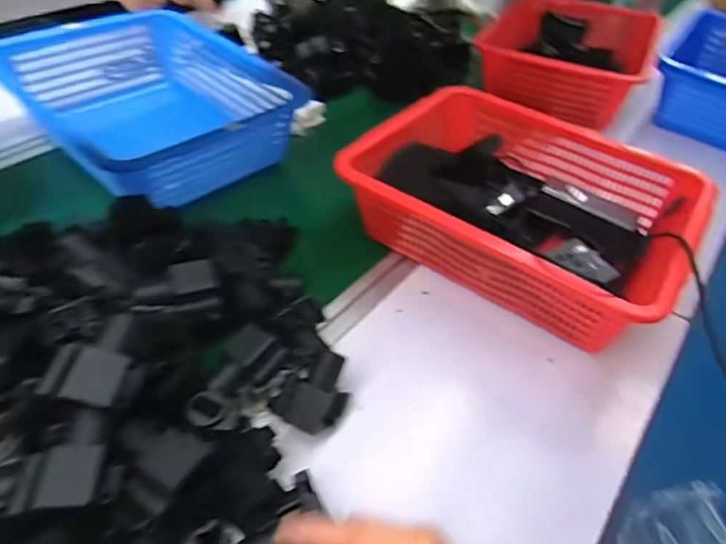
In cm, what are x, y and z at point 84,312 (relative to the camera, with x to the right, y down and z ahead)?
(-21.5, 3.1, 43.8)

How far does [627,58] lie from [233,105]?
75.0 centimetres

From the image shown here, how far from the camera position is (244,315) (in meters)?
0.528

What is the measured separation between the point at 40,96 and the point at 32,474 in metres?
0.655

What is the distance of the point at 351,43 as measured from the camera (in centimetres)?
99.1

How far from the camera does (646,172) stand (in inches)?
25.31

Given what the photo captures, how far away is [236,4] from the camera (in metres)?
1.103

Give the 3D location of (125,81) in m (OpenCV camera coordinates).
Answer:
(-0.385, -0.314, 0.899)

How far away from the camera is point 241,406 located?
0.497 m

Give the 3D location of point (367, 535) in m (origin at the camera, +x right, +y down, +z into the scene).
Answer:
(0.003, 0.141, 0.298)

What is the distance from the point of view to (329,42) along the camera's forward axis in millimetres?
987

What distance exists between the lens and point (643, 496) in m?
0.726

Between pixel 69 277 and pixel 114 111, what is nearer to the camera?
pixel 69 277

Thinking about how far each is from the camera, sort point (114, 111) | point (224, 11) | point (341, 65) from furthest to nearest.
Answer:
point (224, 11), point (341, 65), point (114, 111)

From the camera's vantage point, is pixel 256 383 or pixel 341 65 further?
pixel 341 65

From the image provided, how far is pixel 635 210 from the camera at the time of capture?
0.658m

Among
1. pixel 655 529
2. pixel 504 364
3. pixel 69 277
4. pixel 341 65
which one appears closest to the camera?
pixel 69 277

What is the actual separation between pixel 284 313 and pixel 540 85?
0.648 metres

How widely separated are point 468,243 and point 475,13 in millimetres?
894

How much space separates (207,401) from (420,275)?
0.294 meters

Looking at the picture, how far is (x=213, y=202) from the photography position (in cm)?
79.8

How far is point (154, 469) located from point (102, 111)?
623mm
